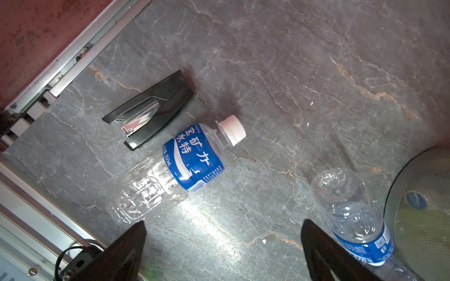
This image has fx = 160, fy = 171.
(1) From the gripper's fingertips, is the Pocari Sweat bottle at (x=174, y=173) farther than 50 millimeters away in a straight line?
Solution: Yes
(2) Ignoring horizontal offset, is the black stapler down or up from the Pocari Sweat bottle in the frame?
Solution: Up
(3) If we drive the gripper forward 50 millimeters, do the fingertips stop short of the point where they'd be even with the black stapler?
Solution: Yes
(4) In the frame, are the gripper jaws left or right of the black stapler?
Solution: Right
